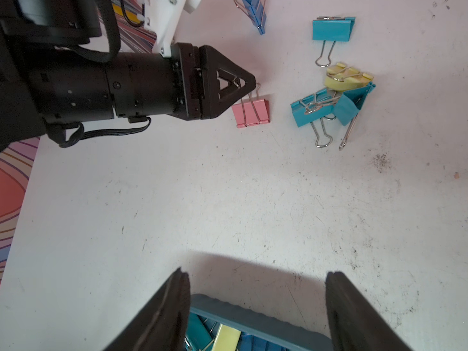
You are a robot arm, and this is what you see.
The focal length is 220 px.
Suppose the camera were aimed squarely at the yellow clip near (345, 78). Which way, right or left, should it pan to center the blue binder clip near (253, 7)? Left.
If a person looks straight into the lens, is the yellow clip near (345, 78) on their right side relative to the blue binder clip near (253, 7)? No.
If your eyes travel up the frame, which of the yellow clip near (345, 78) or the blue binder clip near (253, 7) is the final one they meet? The blue binder clip.
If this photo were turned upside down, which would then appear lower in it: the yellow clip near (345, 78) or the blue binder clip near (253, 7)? The blue binder clip.
